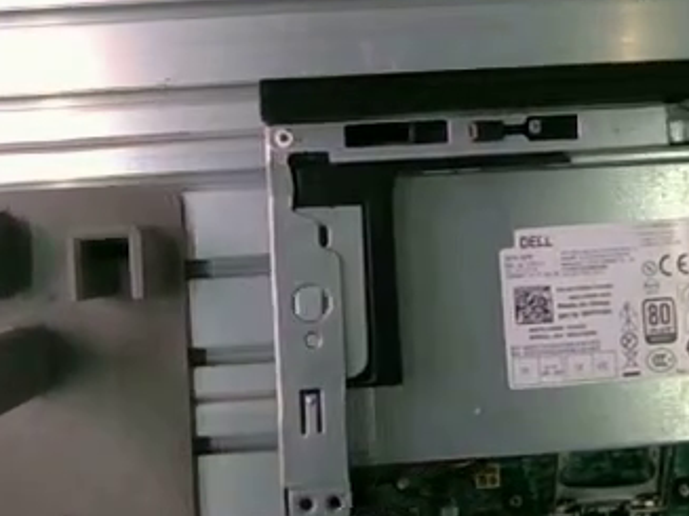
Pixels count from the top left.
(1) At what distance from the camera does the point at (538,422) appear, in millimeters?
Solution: 225
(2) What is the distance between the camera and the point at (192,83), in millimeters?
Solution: 379
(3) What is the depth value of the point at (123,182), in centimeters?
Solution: 38
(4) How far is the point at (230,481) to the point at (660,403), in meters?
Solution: 0.22
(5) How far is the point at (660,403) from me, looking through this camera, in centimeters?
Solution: 23
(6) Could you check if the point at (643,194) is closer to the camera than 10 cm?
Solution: No
